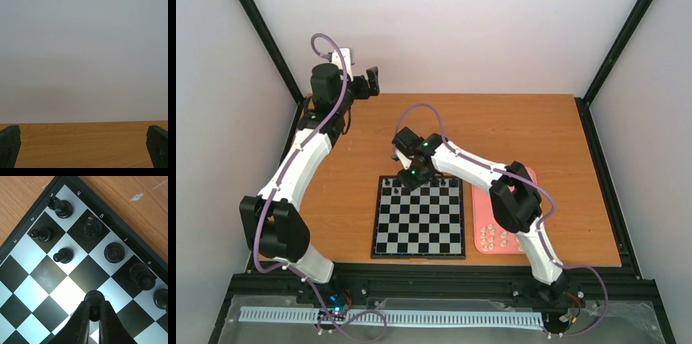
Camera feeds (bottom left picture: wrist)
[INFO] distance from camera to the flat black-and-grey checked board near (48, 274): 5.9 in
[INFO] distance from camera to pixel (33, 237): 4.9 in
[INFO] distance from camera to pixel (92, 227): 4.2 in
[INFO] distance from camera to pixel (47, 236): 5.4 in
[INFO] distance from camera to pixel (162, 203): 5.1 in
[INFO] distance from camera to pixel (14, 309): 6.5 in
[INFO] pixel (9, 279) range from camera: 6.3 in
